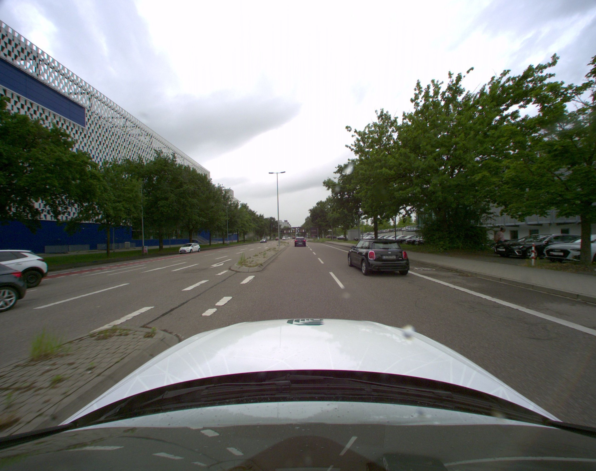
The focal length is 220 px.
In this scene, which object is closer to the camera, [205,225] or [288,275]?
[288,275]

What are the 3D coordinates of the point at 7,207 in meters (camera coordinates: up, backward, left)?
(1.95, -16.26, 21.49)

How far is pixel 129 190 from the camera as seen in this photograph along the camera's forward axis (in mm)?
26802

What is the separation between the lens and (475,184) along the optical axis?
12.3 m

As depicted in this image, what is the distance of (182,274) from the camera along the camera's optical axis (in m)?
10.2

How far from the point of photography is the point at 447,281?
746 centimetres

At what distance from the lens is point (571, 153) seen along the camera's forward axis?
7012 millimetres

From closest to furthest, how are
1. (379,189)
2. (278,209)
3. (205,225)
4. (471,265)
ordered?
1. (471,265)
2. (379,189)
3. (278,209)
4. (205,225)

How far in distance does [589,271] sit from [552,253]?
3356 millimetres

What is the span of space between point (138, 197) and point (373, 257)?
1166 inches

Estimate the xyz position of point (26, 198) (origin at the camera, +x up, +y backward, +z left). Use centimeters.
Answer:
(273, -1718, 2125)

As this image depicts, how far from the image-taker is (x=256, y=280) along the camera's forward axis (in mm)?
7906

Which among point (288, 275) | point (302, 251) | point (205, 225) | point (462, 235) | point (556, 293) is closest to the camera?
point (556, 293)

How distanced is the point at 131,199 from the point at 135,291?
24.8m

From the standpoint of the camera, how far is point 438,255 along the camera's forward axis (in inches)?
564

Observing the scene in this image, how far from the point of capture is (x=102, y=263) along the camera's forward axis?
21.3 m

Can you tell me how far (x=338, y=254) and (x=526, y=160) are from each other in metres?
12.3

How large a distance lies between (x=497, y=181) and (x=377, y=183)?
25.8ft

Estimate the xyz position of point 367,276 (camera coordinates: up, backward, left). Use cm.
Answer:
(-158, -851, -248)

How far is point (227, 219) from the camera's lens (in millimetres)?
57218

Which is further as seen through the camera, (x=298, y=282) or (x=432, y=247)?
(x=432, y=247)

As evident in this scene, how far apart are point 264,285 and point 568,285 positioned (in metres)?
8.41

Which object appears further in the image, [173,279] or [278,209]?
[278,209]
